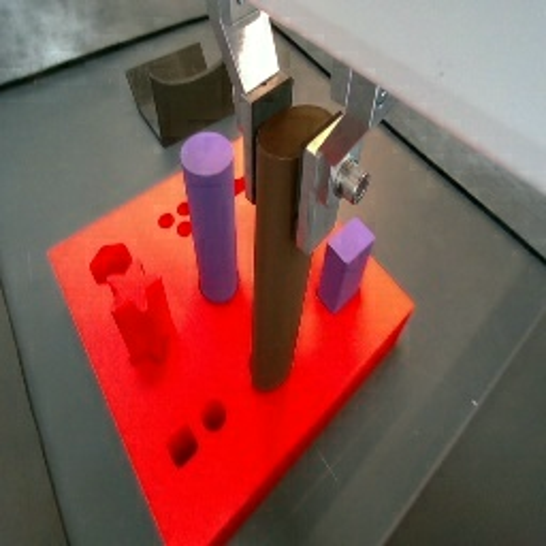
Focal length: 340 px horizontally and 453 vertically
| depth reading for pixel (52, 495) | 24.5 cm |
| depth reading for pixel (52, 199) | 39.3 cm |
| depth reading for pixel (333, 288) | 26.0 cm |
| depth reading for pixel (453, 515) | 21.3 cm |
| depth reading for pixel (141, 269) | 22.6 cm |
| depth reading for pixel (391, 374) | 30.6 cm |
| lens-to-pixel (278, 340) distance | 19.6 cm |
| pixel (141, 269) ↔ pixel (391, 374) distance | 22.6 cm |
